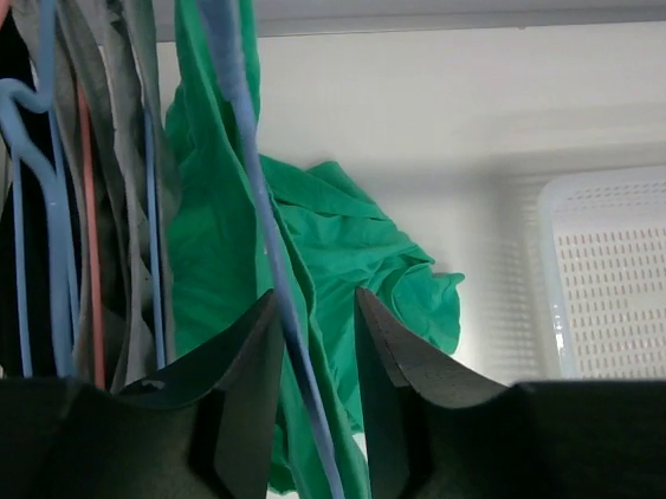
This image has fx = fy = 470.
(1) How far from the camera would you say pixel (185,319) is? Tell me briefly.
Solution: About 17.1 in.
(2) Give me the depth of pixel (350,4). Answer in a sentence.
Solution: Pixel (350,4) sits about 21.8 in away.
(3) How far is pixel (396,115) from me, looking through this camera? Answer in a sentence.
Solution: I'd estimate 22.1 in.
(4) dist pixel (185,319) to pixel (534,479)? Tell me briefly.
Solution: Looks like 17.1 in.
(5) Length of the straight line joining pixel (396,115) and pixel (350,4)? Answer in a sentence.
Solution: They're about 5.7 in apart.
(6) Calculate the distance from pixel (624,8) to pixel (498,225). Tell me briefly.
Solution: Somewhere around 14.1 in.
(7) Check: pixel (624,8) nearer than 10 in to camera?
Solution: no
